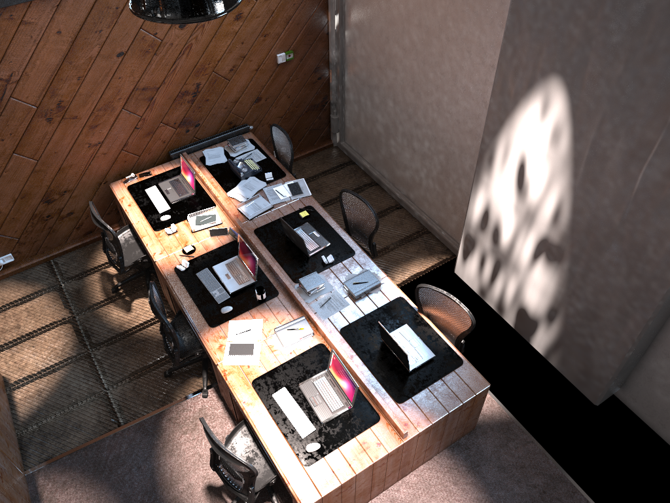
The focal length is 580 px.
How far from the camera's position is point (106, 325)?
5.94 meters

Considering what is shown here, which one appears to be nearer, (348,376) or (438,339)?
(348,376)

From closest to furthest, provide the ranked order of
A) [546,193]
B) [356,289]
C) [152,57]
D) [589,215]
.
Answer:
1. [589,215]
2. [546,193]
3. [356,289]
4. [152,57]

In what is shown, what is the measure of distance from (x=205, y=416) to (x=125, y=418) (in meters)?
0.72

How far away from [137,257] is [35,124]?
62.5 inches

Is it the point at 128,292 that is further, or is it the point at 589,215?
the point at 128,292

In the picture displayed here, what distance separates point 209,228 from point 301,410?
7.38ft

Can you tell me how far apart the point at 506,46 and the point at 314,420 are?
3.15m

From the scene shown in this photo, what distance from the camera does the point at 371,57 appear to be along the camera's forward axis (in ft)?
21.2

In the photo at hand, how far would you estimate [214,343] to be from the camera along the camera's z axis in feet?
16.0

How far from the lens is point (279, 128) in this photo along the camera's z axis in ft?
21.2

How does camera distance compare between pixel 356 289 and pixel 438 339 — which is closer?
pixel 438 339

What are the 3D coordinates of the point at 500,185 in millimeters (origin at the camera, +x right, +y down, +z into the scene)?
(1429, -567, 4999)

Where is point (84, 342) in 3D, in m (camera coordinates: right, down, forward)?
(-2.51, 0.91, 5.80)

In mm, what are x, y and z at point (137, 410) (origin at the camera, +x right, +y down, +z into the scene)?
(-1800, 1449, 5278)

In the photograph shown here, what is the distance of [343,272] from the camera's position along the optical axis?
17.7ft

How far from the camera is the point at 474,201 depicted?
5.41m

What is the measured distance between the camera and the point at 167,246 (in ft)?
18.6

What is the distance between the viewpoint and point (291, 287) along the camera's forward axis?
518 centimetres

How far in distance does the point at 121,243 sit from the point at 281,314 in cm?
212

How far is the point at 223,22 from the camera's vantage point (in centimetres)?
603

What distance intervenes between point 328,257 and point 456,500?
2.36 m

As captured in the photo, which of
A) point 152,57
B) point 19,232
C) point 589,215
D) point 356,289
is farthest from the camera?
point 19,232
